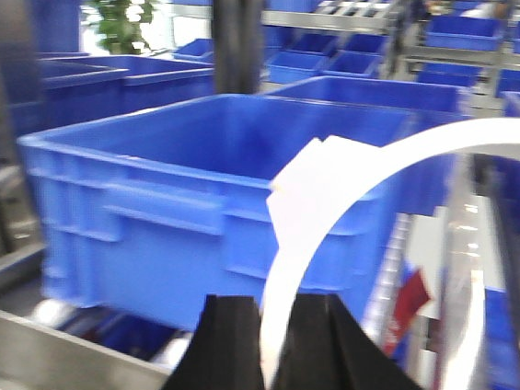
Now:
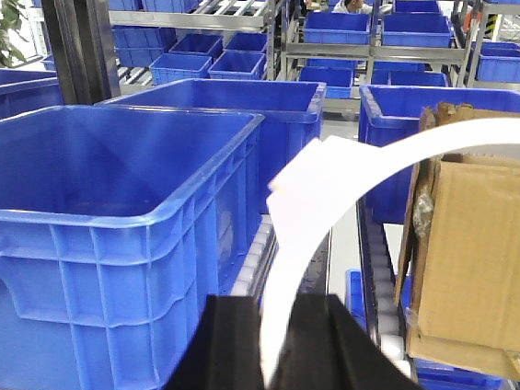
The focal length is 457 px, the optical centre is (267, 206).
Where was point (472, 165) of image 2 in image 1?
out of view
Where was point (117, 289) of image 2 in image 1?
[321, 253]
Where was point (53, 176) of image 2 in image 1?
[214, 155]
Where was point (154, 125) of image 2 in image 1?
[308, 117]
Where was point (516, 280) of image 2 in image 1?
out of view
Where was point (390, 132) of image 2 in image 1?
out of view
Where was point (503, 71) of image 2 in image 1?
out of view
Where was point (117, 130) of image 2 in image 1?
[273, 119]
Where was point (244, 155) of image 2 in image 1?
hidden
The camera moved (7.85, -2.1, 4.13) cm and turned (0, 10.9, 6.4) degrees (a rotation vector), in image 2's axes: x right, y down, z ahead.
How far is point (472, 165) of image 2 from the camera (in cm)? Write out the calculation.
In image 1: out of view, so can't triangulate
Estimated depth ≈ 36.4 cm
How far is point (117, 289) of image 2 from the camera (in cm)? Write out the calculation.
In image 1: (321, 253)
Lens distortion: small
Without the rotation = (321, 253) rotated by (0, -10.9, -6.4) degrees = (239, 251)
Shift in x = 239 − 117 = 122 px
Pixels from centre = 239 − 267 = -28 px
Depth = (focal length × move right − pixels from centre × move ahead) / shift = (457 × 7.85 − (-28) × 4.13) / 122 = (3587.45 − (-115.64)) / 122 = 3703.09 / 122 = 30.4 cm
